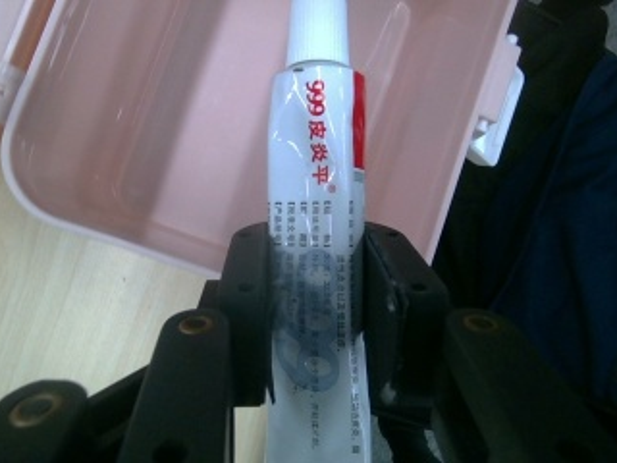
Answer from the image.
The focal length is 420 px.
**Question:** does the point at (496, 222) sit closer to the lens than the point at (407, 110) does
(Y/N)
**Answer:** N.

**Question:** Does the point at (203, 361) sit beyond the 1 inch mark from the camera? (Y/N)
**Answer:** Y.

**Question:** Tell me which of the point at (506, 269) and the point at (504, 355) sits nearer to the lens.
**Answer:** The point at (504, 355).

